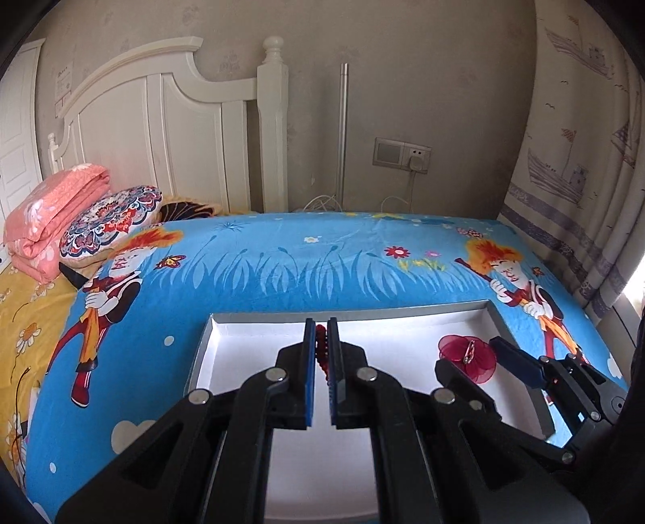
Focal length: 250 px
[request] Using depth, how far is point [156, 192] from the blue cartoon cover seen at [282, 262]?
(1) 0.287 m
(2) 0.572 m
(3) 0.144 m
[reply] 2
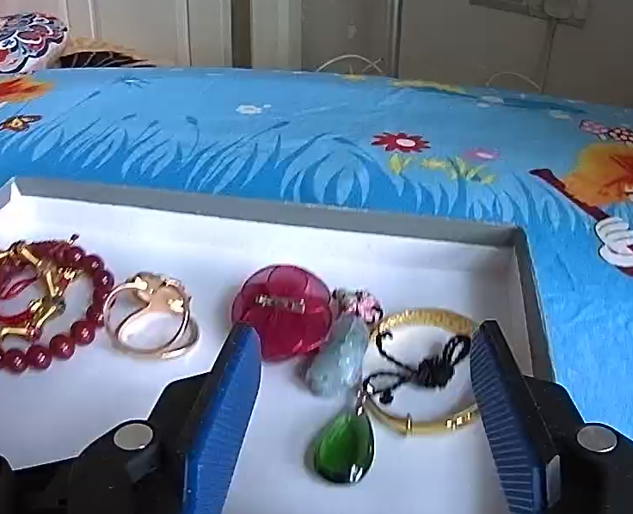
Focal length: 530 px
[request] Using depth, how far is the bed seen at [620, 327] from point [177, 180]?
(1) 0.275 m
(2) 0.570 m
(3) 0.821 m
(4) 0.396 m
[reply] 1
